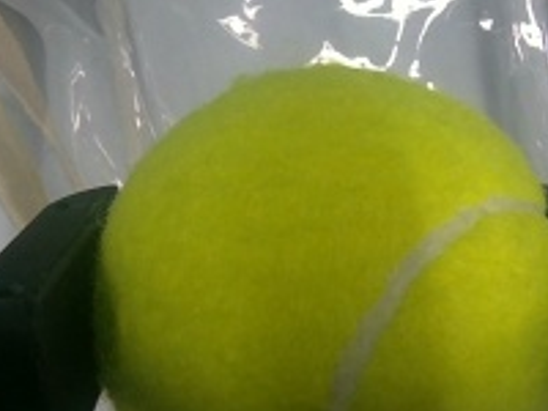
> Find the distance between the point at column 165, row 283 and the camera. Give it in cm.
Approximately 7.0cm.
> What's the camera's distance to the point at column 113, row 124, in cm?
Looks like 33.4cm.
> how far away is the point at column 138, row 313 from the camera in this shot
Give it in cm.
That's 7.3cm.
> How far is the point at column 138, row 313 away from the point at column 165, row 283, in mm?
6mm or so.
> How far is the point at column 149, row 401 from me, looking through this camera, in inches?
The depth is 2.9in.
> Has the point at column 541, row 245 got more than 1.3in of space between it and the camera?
Yes
